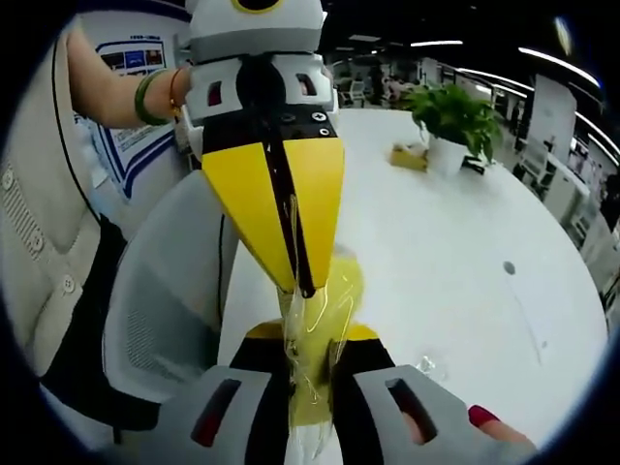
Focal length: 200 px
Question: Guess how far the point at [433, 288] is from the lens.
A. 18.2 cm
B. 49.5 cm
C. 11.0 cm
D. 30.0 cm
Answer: D

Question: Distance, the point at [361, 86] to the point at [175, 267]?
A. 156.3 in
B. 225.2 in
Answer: B

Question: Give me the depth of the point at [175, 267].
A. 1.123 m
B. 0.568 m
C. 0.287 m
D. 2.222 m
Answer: C

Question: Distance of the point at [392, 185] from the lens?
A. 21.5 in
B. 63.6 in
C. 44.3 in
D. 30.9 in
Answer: A

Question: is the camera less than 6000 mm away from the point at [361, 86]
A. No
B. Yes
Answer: B

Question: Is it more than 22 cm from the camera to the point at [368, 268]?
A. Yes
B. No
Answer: A

